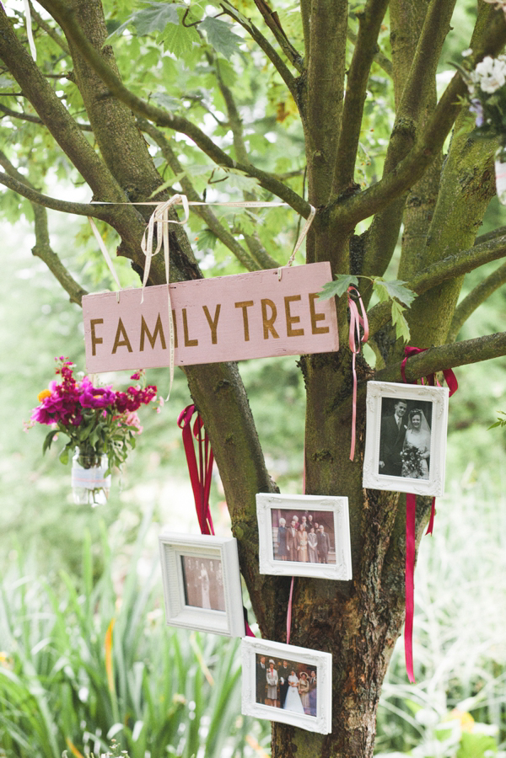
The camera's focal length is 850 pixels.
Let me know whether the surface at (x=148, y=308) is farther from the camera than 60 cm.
Yes

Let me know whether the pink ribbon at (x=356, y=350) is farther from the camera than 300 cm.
No

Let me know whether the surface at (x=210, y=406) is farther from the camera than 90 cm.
Yes

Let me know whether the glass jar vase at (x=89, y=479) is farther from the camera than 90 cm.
Yes

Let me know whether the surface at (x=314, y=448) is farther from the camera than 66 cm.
Yes

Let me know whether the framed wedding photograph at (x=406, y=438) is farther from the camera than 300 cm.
No

